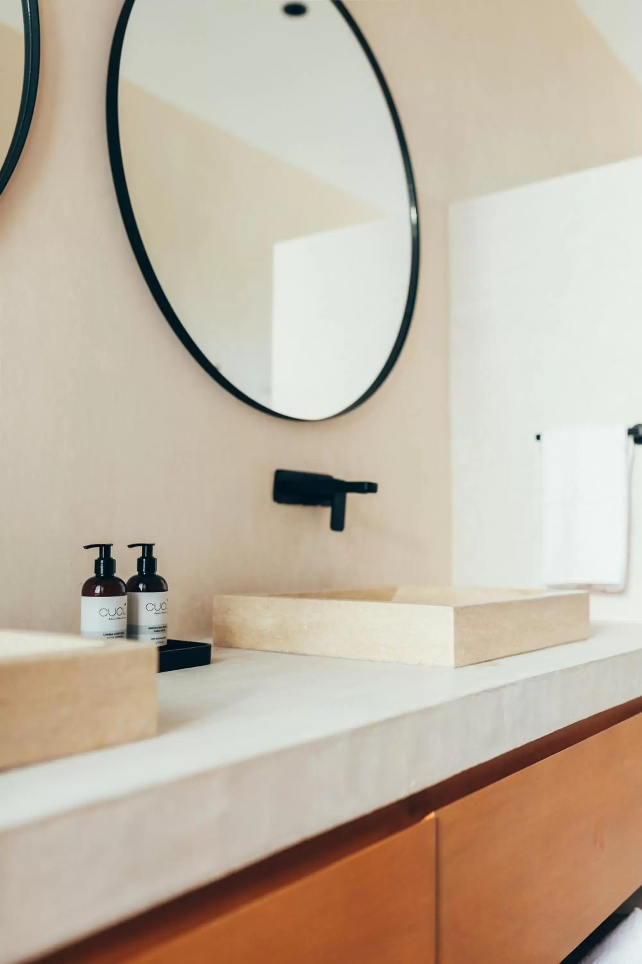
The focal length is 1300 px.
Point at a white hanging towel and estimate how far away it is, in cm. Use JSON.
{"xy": [586, 506], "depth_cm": 287.9}
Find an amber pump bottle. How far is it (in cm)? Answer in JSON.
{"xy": [146, 600], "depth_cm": 210.5}
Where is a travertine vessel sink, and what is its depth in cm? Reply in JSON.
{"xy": [404, 624], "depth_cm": 215.6}
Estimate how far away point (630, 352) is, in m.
2.92
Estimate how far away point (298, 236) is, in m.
2.67
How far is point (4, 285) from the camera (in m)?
2.15
